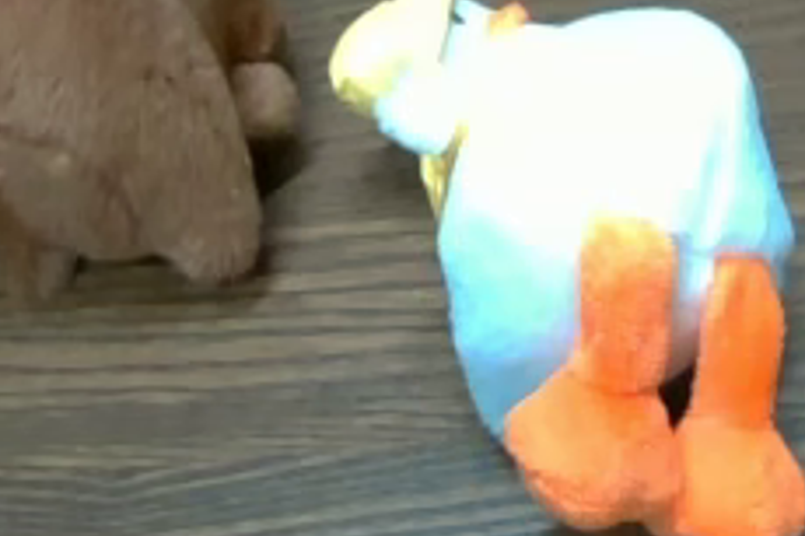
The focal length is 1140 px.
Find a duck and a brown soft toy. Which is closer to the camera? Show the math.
Duck: at (579, 124), depth ≈ 21.5 cm
Brown soft toy: at (99, 85), depth ≈ 25.9 cm
Compare the depths: 21.5 < 25.9
Answer: duck
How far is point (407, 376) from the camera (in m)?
0.271
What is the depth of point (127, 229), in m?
0.279
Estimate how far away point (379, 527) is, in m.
0.247
